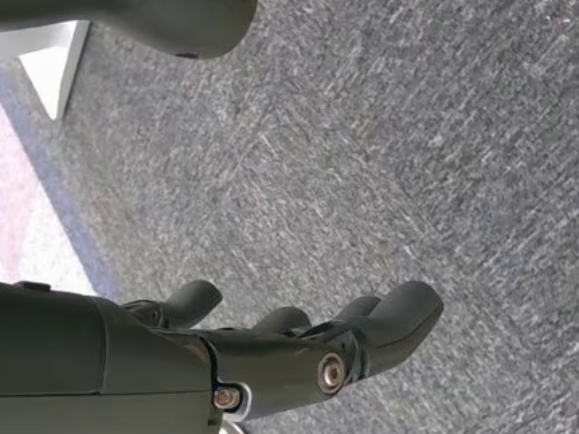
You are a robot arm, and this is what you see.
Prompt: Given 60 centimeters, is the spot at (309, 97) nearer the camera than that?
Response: No.

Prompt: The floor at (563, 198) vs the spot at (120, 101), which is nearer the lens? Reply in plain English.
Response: The floor at (563, 198) is in front.

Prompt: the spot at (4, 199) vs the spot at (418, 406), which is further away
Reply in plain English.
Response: The more distant is the spot at (4, 199).

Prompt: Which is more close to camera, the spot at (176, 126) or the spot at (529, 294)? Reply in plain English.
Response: The spot at (529, 294) is in front.

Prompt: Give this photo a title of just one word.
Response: Gripper

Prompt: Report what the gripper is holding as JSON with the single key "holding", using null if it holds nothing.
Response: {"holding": null}

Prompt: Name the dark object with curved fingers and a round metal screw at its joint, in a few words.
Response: a robotic hand

